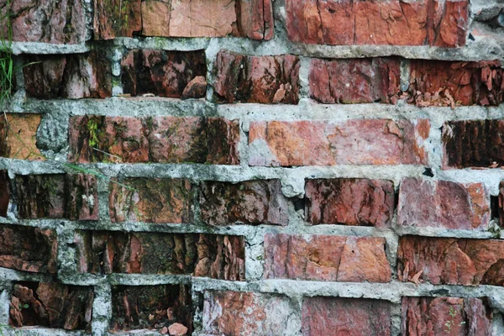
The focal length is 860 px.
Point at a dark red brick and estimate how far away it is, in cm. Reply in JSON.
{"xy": [153, 139], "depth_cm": 122.8}
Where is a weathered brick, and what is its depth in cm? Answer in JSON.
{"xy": [338, 143], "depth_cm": 120.1}
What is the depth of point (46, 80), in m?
1.243
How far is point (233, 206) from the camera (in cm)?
122.6
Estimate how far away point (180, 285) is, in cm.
126.0
